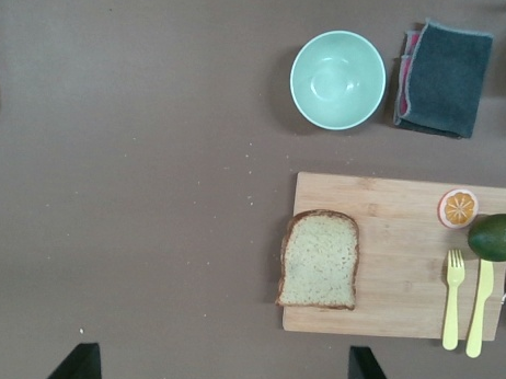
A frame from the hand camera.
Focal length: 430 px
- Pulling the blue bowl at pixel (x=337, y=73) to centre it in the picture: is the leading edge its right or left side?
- Left
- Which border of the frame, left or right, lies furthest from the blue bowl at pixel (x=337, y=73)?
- Left
